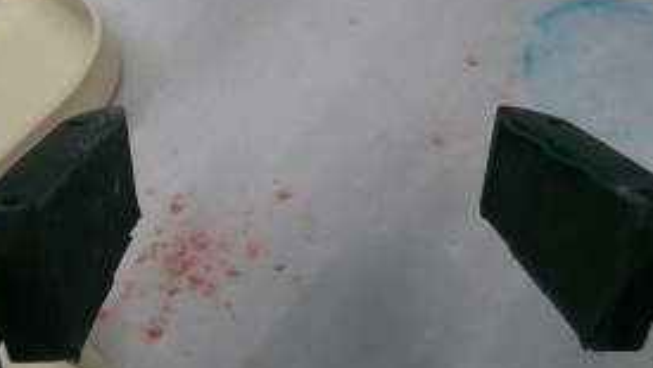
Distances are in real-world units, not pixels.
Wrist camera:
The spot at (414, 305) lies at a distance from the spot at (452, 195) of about 3.1 cm.
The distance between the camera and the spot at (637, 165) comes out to 8.4 cm.
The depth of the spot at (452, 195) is 13.9 cm.
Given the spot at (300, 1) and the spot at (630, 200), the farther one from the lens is the spot at (300, 1).
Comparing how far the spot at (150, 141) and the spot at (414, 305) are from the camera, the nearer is the spot at (414, 305).
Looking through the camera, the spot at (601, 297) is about 8.2 cm away.
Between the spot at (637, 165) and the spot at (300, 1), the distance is 12.8 cm.
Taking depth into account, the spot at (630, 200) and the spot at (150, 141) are 13.4 cm apart.
